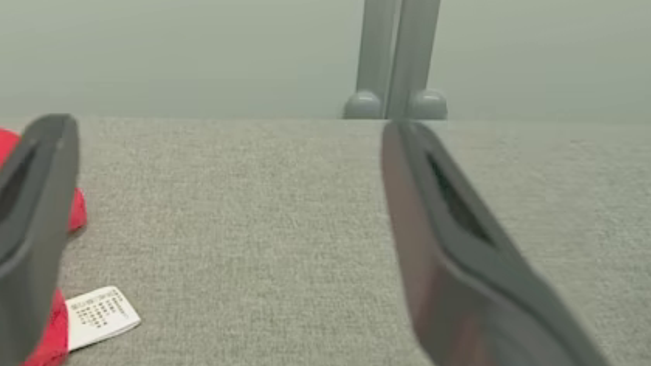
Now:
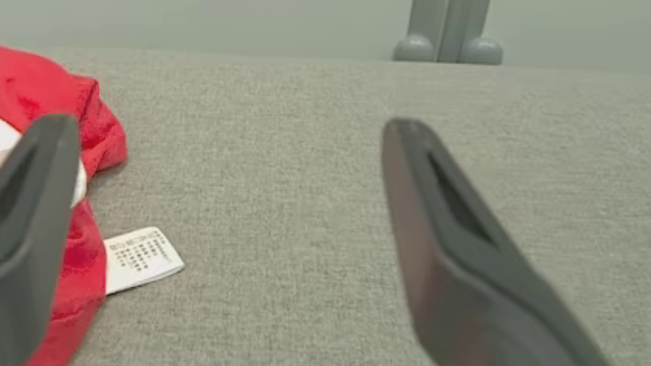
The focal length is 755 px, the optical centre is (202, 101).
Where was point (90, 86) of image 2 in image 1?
hidden
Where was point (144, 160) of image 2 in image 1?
[103, 223]
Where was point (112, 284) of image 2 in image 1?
[74, 341]
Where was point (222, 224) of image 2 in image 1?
[175, 280]
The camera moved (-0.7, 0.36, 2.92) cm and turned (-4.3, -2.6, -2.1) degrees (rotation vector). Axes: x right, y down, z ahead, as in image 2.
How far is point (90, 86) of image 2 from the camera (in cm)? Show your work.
In image 1: hidden, so can't triangulate
Estimated depth ≈ 34.2 cm
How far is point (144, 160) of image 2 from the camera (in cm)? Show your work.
In image 1: (103, 223)
Lens distortion: small
With the camera's turn undone = (103, 223) rotated by (4.3, 2.6, 2.1) degrees = (135, 162)
Parallax in x = 135 - 144 = -9 px, too small to triangulate
Estimated depth ≈ 34.5 cm
